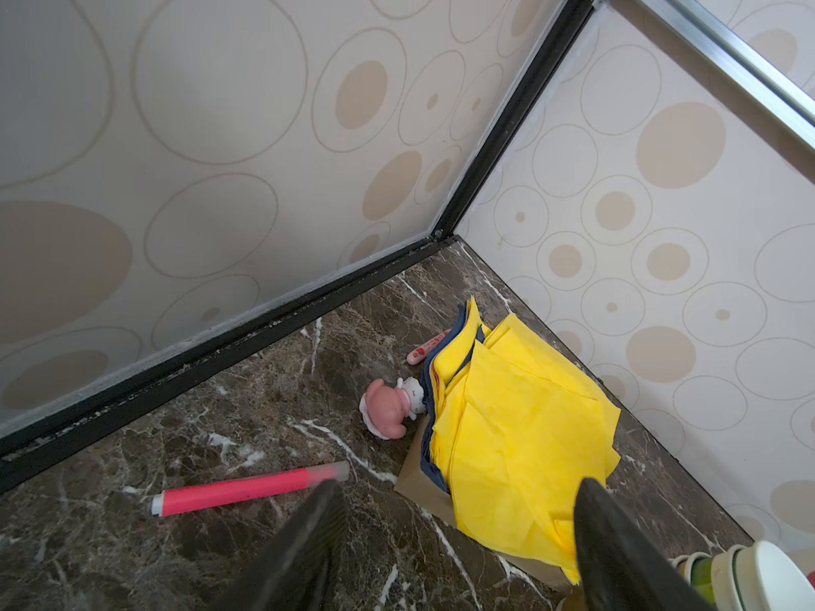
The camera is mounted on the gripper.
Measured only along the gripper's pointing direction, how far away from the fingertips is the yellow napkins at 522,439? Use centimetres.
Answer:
roughly 21.2 centimetres
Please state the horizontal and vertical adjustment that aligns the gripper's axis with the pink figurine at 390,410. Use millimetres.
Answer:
left 65 millimetres / down 151 millimetres
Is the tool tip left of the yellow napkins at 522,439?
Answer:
yes
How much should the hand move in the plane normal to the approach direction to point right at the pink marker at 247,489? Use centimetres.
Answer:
left 15.9 centimetres / down 14.6 centimetres
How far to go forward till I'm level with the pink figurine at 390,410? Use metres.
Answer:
roughly 0.195 metres
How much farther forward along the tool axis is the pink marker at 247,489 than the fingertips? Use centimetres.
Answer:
roughly 11.1 centimetres
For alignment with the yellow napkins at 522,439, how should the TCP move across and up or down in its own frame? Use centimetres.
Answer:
right 7.3 centimetres / down 20.6 centimetres
